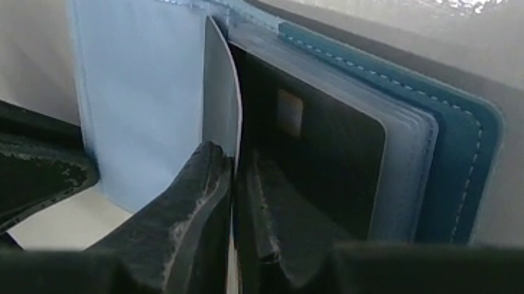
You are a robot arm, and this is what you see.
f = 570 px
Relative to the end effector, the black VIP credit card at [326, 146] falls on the right.
